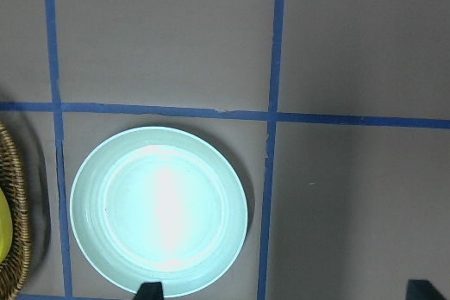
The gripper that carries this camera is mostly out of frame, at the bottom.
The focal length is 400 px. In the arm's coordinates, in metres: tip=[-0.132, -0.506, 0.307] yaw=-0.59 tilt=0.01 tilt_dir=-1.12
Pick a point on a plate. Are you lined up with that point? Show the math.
Plate: at (159, 213)
Where the gripper would land: (269, 171)
Error right in the picture ≈ -0.129 m
Error up in the picture ≈ -0.045 m
Picture right, in the arm's axes = (cos(yaw), sin(yaw)) = (cos(-0.59), sin(-0.59)) = (0.831, -0.556)
Picture up, in the arm's axes = (-sin(yaw), cos(yaw)) = (0.556, 0.831)
Move = error right * picture right + error up * picture up = -0.129 * (0.831, -0.556) + (-0.045) * (0.556, 0.831) = (-0.132, 0.034) m
Target = tip + move = (-0.132, -0.506) + (-0.132, 0.034) = (-0.264, -0.472) m
Length of the move = sqrt((-0.132)^2 + 0.034^2) = 0.136 m
Lined up (within 0.02 m)? 0.136 >= 0.02, so no
